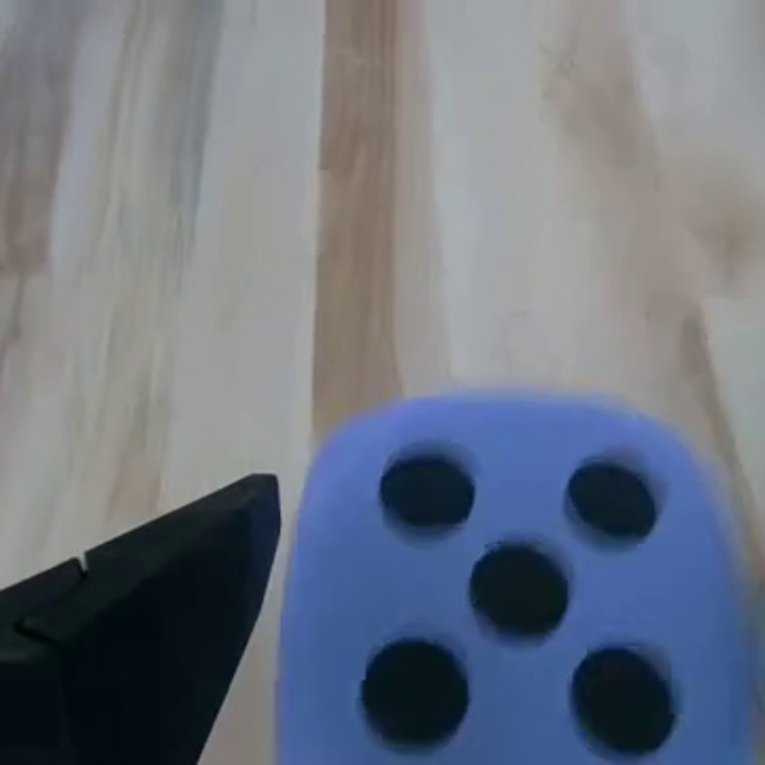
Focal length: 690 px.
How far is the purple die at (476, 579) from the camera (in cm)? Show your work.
Physical size: about 7.7 cm
Opposite edges: (287, 579), (736, 579)
Size in the image = 736 - 287 = 449 px
Depth = focal length * physical size / size in the image = 690 * 7.7 / 449 = 11.8 cm
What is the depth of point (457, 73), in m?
0.29
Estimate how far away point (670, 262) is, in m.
0.25
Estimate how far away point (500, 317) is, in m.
0.24
